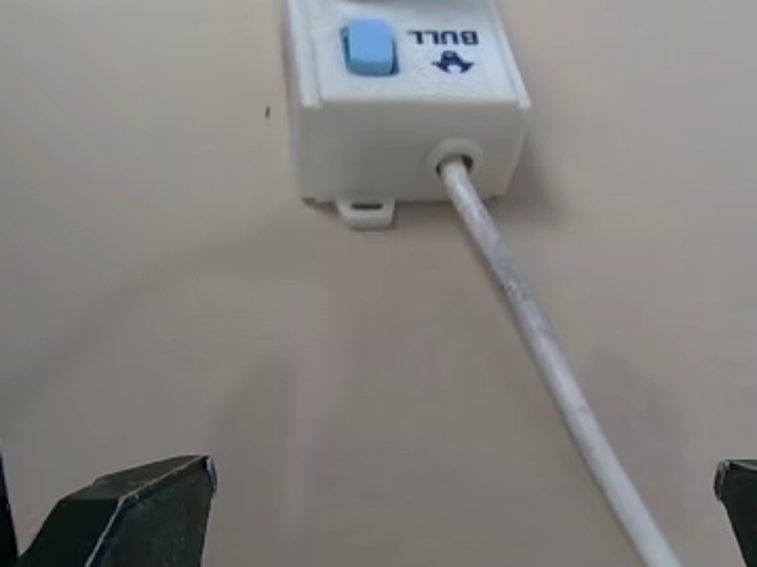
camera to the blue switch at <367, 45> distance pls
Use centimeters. about 20.6 cm
